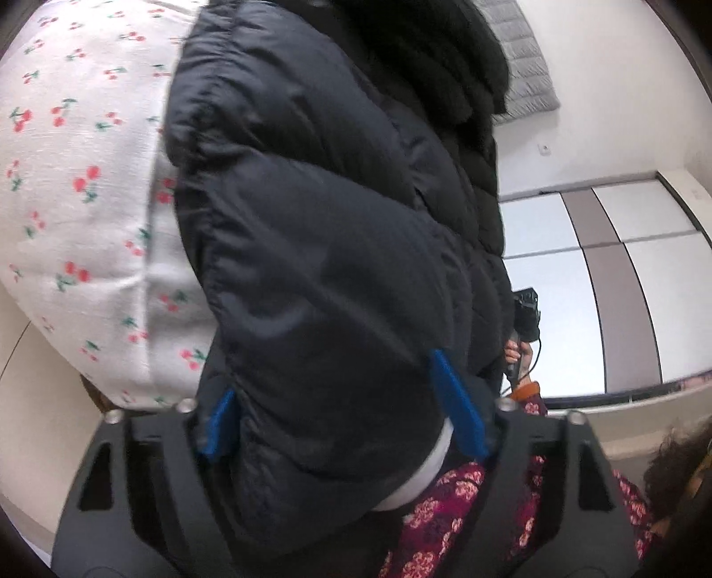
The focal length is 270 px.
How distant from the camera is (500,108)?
0.339 metres

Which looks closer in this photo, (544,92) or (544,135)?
(544,92)

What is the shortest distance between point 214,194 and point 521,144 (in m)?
2.198

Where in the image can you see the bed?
(80,186)

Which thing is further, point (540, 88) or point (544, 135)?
point (544, 135)

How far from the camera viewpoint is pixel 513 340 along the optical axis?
503mm

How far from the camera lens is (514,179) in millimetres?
1759

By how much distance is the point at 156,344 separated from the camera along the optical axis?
10.7 centimetres

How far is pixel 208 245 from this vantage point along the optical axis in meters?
0.095

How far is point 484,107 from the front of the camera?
0.984 ft

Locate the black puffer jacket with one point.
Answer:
(320, 249)

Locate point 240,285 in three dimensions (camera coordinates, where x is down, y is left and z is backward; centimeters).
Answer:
(0.1, 3.8, -9.4)

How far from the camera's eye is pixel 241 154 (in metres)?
0.093

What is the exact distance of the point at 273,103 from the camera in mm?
93

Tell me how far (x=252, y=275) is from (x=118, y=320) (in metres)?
0.076

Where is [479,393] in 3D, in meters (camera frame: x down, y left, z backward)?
(0.038, -0.046, -0.081)

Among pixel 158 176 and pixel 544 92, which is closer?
pixel 158 176

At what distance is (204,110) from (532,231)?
6.626 ft

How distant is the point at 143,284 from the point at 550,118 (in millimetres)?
2249
